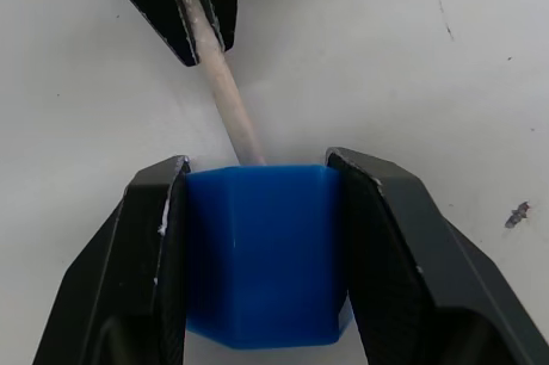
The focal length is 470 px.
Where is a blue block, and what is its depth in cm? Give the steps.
Position in the image: (264, 251)
Edges: (262, 166), (270, 347)
Span in the image = sqrt((270 - 262)^2 + (347 - 166)^2) = 181 px
Real span: about 3.0 cm
Distance from the camera = focal length * real span / span in the image = 470 * 3.0 / 181 = 7.8 cm
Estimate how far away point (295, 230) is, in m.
0.078
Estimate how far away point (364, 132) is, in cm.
10.4
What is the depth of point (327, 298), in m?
0.078
